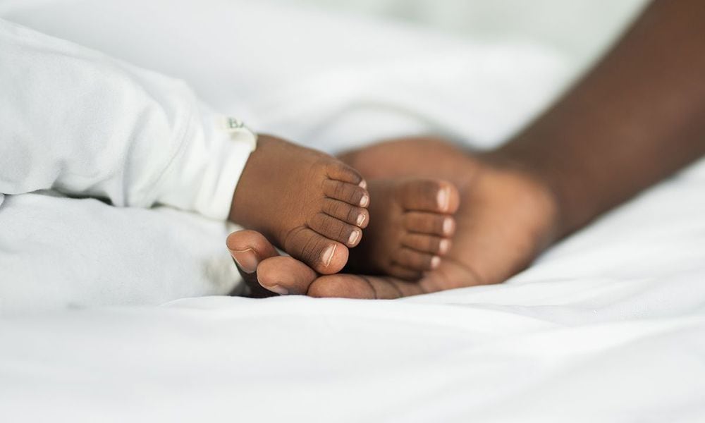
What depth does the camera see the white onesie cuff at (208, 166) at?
0.418 meters.
